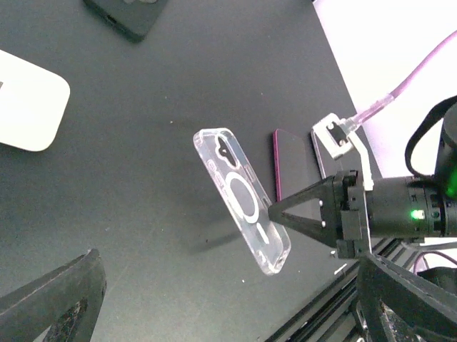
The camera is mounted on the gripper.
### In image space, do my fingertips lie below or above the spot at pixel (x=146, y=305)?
above

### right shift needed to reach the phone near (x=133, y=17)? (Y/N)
N

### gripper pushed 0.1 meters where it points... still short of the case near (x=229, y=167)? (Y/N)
Y

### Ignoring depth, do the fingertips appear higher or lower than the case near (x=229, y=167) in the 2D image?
lower

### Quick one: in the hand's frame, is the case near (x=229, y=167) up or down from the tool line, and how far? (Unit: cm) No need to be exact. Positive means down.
5

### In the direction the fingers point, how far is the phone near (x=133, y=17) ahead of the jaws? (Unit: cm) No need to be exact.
29

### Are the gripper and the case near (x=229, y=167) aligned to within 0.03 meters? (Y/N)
N

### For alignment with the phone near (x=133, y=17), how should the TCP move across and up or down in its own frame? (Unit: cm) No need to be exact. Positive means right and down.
[-11, -10]

